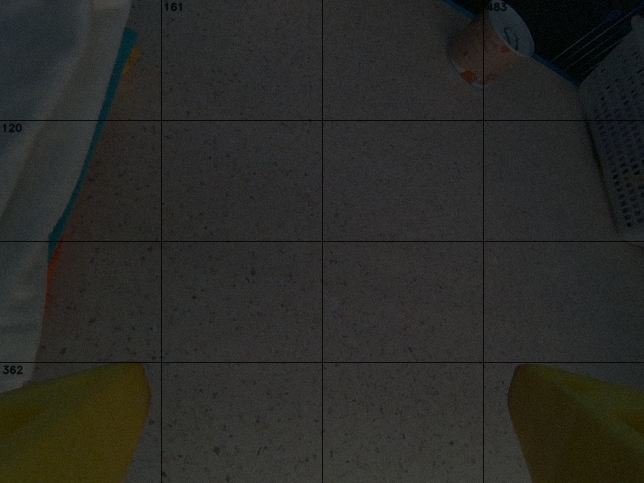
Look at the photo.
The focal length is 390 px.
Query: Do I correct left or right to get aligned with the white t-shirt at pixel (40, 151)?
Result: Left.
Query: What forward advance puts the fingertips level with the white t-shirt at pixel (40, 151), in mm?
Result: 87 millimeters.
